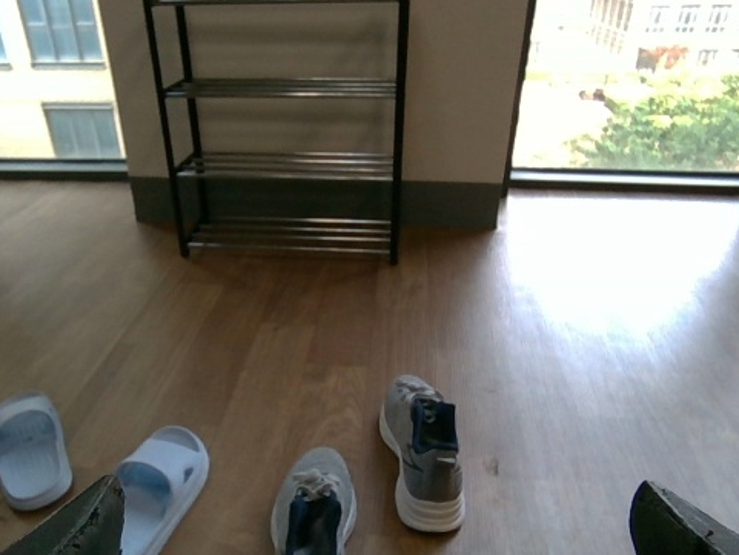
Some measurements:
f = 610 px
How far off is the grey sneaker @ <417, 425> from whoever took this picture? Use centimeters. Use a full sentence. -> The grey sneaker @ <417, 425> lies at roughly 72.5 centimeters from the camera.
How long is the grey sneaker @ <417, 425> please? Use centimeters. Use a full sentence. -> The true length of the grey sneaker @ <417, 425>, not its pixel size, is 20.7 centimeters.
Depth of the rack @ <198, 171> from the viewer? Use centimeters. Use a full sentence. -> The rack @ <198, 171> appears at a camera distance of 155.9 centimeters.
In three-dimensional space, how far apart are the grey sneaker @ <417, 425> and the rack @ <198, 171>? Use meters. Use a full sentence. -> The distance separating the grey sneaker @ <417, 425> and the rack @ <198, 171> is roughly 1.094 meters.
